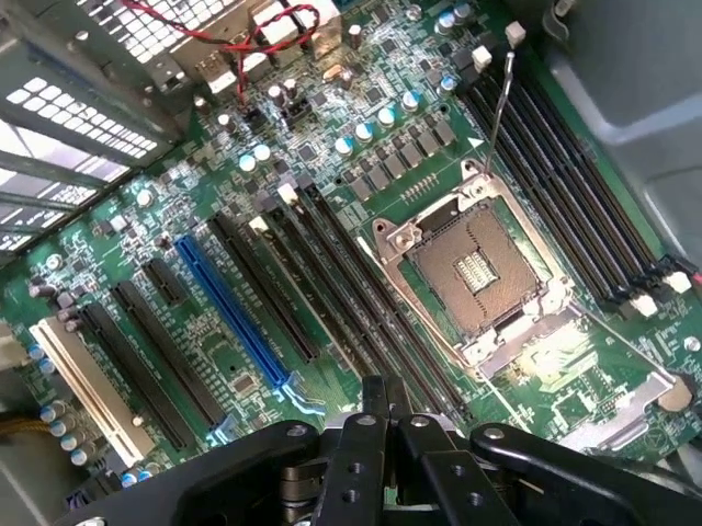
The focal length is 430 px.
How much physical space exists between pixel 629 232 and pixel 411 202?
0.372 ft

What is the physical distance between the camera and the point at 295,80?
8.80 inches

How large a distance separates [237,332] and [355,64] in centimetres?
15.1

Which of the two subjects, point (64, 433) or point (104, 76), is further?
point (64, 433)

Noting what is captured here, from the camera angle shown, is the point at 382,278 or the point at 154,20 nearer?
the point at 154,20

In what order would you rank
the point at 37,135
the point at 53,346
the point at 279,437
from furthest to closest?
the point at 53,346, the point at 37,135, the point at 279,437

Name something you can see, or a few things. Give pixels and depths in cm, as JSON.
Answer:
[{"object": "open socket", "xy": [477, 273], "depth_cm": 22.6}]

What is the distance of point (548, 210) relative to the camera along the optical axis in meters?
0.223

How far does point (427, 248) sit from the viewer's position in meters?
0.224

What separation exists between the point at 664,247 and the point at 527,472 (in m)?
0.190

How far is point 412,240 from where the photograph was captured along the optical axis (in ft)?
0.723

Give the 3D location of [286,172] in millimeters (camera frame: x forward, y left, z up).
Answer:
(225, 33, 50)

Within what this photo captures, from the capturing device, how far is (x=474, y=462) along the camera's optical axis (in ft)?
0.288

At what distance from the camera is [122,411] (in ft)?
0.724

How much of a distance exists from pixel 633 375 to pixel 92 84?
282 millimetres

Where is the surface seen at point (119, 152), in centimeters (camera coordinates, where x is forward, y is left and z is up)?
(19.4, 10.5, 5.2)

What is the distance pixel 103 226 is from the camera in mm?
224

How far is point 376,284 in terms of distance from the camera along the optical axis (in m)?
0.221
